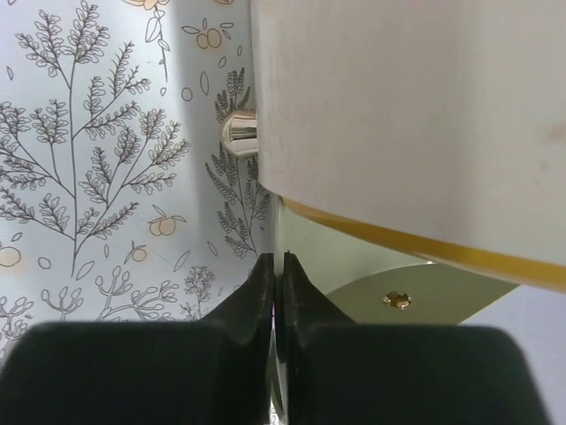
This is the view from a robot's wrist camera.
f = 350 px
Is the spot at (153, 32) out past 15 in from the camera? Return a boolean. False
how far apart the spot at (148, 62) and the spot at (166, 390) 6.7 in
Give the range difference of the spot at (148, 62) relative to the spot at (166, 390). 5.3 in
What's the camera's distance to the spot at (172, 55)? 6.7 in
